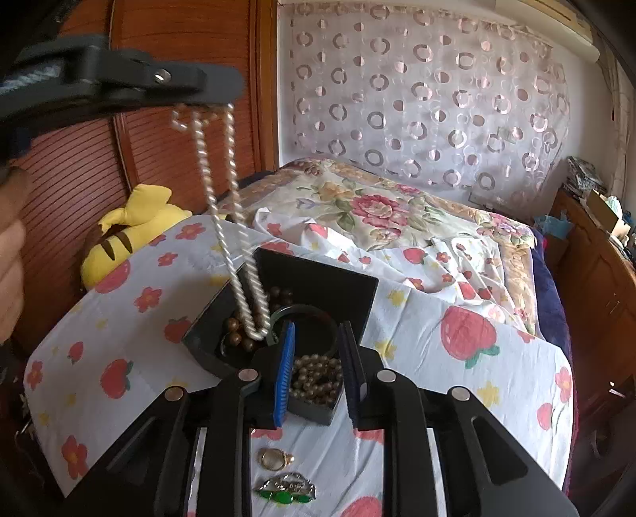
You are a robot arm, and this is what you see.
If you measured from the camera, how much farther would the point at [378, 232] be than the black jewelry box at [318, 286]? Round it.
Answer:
61 cm
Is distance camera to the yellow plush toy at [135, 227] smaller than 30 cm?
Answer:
No
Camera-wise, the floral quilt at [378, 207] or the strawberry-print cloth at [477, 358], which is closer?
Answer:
The strawberry-print cloth
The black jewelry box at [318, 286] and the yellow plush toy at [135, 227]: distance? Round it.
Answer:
61 cm
